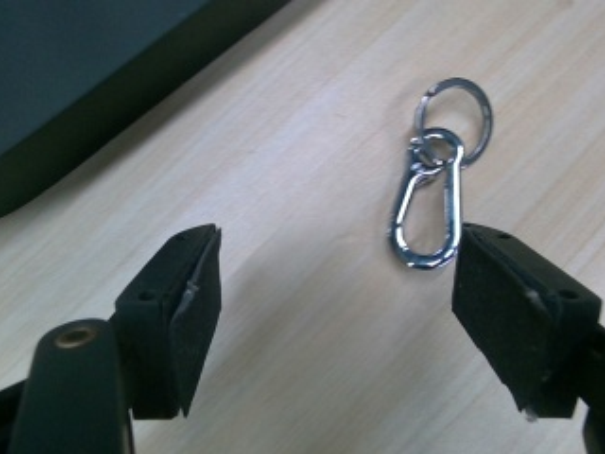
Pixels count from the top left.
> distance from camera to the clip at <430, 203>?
About 5.7 inches
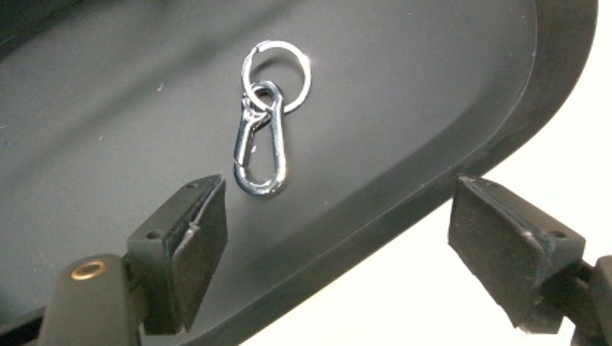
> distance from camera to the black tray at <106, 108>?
About 5.4 inches
